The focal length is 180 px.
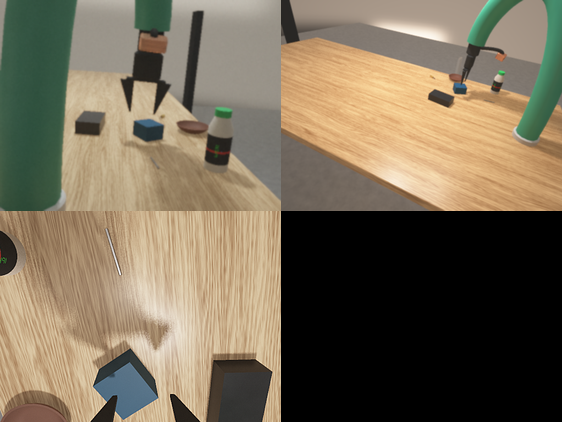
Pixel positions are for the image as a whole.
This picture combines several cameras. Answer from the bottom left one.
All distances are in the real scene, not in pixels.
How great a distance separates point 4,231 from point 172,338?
217 millimetres

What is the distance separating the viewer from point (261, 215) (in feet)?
0.627

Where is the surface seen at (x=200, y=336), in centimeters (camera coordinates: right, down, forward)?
(7.6, 2.5, 22.4)

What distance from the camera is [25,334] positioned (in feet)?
0.708

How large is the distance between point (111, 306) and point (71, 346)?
2.78 inches

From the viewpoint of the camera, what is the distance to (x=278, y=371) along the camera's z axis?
0.240 m

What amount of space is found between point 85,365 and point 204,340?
0.155 metres

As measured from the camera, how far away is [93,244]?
0.635 feet

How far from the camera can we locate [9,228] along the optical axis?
18.8cm

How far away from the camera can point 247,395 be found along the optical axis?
0.212 meters

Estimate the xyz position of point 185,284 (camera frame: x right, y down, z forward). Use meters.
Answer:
(0.053, -0.038, 0.207)

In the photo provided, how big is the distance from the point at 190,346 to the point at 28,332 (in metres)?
0.198

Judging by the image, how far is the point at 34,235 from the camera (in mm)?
190

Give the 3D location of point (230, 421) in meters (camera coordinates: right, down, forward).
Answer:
(0.113, 0.132, 0.220)

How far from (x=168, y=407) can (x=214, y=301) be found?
0.158 meters

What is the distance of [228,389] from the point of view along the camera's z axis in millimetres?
209

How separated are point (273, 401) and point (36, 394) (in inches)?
12.87

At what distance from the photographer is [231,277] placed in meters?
0.207
